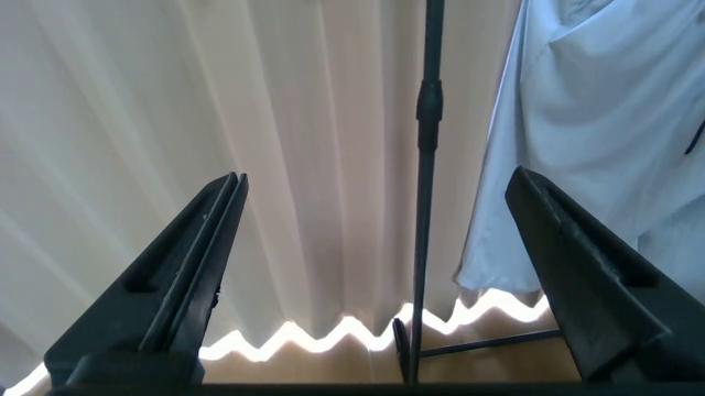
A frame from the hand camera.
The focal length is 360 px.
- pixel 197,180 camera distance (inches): 24.4
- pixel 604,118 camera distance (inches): 18.3
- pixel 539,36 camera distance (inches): 17.7
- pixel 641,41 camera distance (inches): 15.9
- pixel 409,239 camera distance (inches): 28.0
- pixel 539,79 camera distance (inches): 18.6
